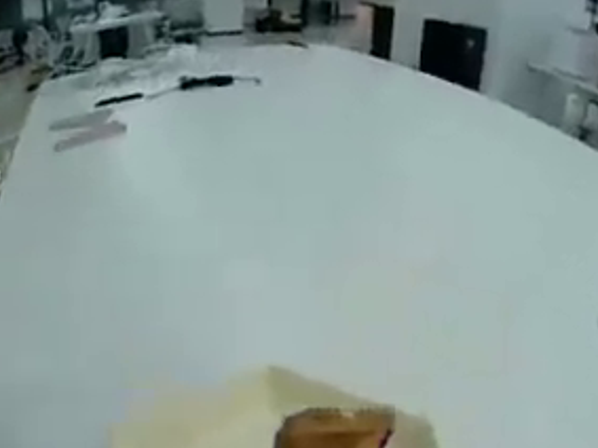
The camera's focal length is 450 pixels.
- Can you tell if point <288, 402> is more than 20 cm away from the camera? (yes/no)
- yes
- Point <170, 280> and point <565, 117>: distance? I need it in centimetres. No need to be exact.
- 349 cm
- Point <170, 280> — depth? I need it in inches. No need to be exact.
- 16 in
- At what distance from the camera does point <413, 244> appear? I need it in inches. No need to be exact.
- 19 in
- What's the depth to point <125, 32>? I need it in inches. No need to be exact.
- 185 in
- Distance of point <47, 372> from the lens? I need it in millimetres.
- 305 mm
